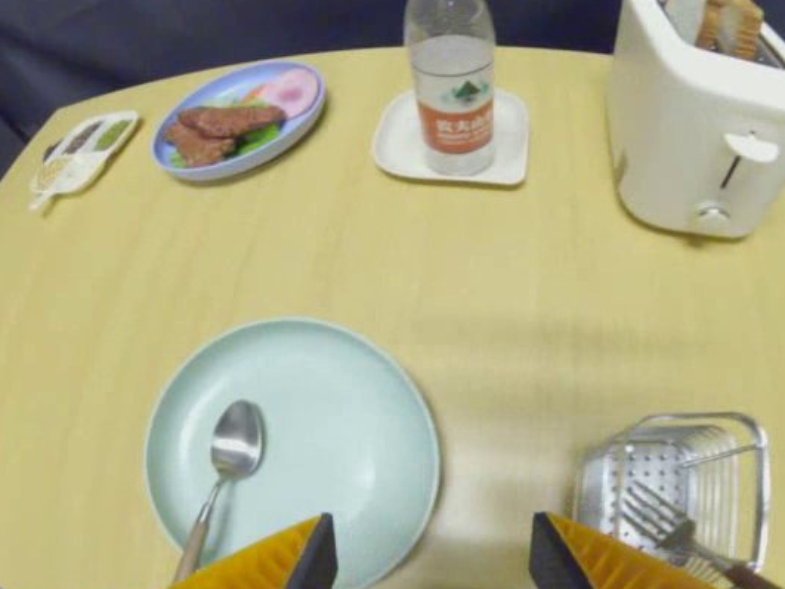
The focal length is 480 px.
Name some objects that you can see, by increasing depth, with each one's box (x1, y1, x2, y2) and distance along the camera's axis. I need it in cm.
metal wire basket: [572, 411, 770, 583]; 25.4 cm
metal spoon: [174, 400, 263, 582]; 28.4 cm
blue oval plate: [152, 61, 327, 182]; 39.0 cm
brown meat piece: [164, 120, 235, 167]; 40.6 cm
white square plate: [373, 90, 529, 186]; 41.1 cm
brown meat piece: [177, 104, 287, 139]; 41.4 cm

